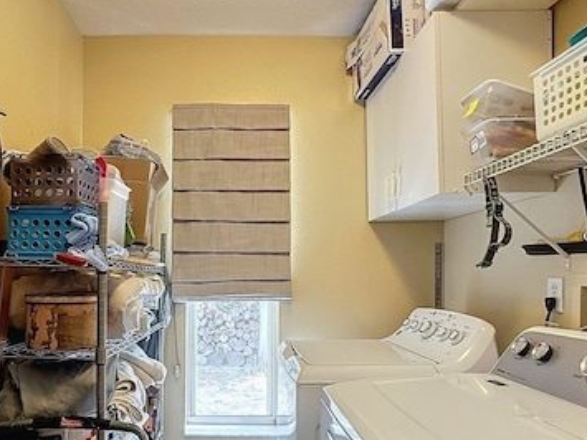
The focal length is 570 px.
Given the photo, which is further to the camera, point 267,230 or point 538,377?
point 267,230

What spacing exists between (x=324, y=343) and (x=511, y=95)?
1.26 metres

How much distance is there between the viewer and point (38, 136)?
7.17ft

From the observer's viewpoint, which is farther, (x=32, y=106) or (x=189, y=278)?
(x=189, y=278)

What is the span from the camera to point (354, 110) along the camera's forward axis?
10.0ft

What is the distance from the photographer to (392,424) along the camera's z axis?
1.13 metres

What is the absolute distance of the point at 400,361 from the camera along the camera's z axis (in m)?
2.08

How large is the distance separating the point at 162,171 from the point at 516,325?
5.02 ft

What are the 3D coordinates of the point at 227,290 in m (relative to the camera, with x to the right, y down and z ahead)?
(-0.34, 0.35, 2.79)

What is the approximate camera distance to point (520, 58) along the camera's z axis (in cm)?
207

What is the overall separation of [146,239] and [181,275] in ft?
1.64

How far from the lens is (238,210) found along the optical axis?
284 centimetres

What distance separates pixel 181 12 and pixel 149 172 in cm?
89

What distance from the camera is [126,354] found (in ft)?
6.84

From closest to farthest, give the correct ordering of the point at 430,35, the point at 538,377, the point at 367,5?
1. the point at 538,377
2. the point at 430,35
3. the point at 367,5

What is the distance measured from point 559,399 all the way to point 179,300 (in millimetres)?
1868

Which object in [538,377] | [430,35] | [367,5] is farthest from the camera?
[367,5]

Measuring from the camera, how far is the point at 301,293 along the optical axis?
2947mm

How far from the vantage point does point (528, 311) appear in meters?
2.03

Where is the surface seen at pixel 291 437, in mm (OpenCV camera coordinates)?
(-8, 777, 1969)

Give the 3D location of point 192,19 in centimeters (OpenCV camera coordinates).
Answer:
(-50, -96, 279)

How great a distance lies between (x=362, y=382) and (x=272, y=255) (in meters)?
1.40
